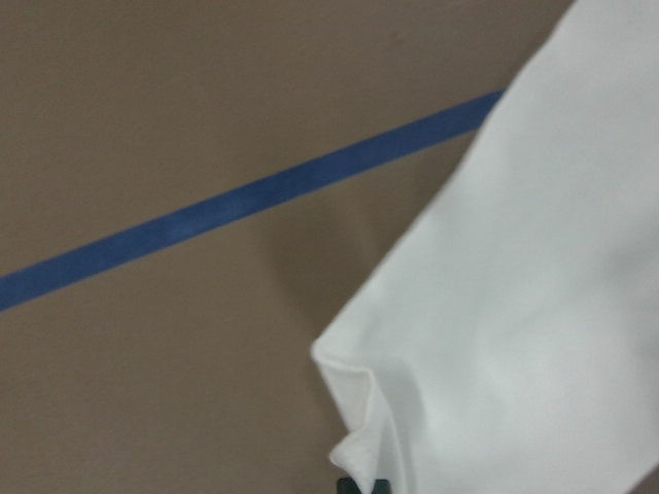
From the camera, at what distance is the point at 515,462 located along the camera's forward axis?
175 millimetres

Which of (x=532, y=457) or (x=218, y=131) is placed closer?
(x=218, y=131)

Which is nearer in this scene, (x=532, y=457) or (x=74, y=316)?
(x=74, y=316)

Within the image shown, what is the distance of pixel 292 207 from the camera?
0.159 m

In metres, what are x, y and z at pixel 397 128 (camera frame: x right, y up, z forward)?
(0.023, 0.041, 0.161)

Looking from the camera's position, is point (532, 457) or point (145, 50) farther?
point (532, 457)

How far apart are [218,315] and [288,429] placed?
4.7cm

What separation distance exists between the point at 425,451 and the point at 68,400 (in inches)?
4.83

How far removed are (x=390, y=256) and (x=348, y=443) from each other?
0.215 feet

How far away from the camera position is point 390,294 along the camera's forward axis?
0.164m

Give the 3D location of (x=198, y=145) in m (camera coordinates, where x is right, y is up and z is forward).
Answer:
(-0.042, 0.034, 0.154)

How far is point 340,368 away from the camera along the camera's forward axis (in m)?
0.165

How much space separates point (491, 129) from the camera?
0.542ft

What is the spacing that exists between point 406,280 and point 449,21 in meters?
0.088

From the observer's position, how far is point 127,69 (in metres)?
0.150

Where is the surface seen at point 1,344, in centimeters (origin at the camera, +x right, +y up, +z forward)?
(-10.5, -3.0, 15.2)

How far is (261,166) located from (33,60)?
0.076m

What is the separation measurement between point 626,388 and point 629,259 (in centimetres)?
4.8

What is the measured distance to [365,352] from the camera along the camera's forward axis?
6.51 inches

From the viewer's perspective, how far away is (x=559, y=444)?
0.578 ft

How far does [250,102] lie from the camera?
155mm
